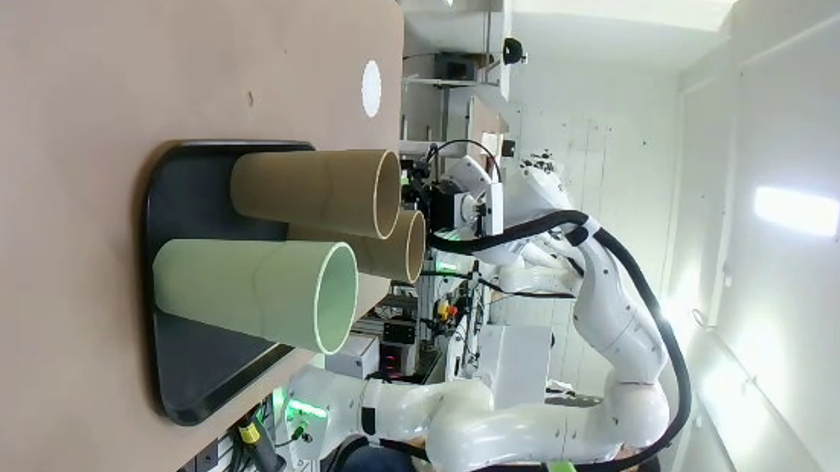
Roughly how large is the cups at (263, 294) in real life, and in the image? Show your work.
Actual size ≈ 17.0 cm
Edges: (154, 289), (357, 299)
Size in the image = √((357 - 154)² + (299 - 289)²) = 203 px
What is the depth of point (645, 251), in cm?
469.1
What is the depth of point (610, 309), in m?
0.882
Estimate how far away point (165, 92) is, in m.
0.413
